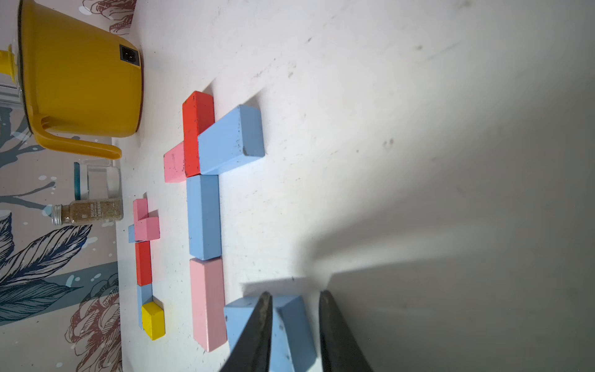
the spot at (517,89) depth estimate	5.4 centimeters
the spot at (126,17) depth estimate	44.0 centimeters
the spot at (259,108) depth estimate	12.8 centimeters
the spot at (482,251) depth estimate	5.9 centimeters
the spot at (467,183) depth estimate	6.2 centimeters
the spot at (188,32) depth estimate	20.6 centimeters
